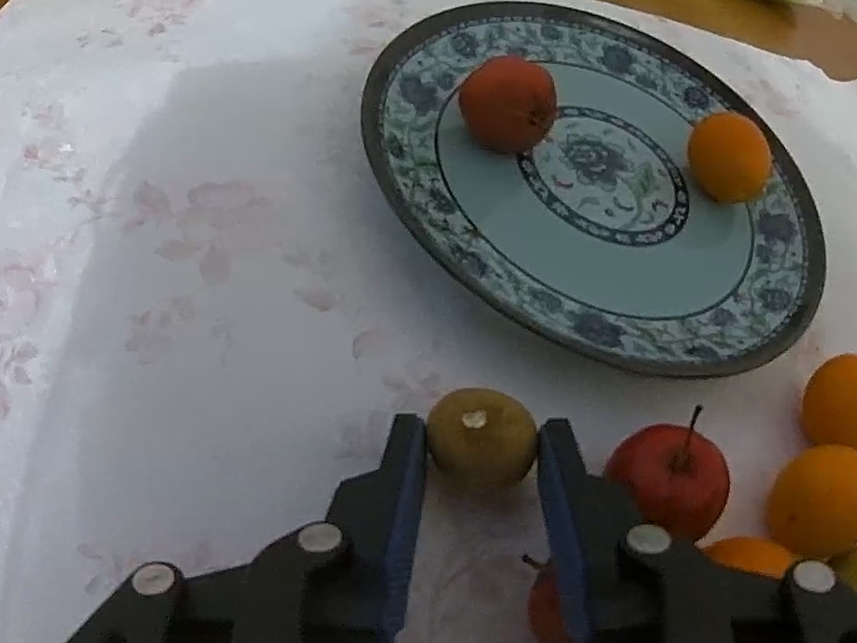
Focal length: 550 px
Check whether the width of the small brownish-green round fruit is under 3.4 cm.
Yes.

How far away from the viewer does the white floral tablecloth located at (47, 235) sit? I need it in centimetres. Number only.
13.2

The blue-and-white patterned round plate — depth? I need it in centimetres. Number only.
15.2

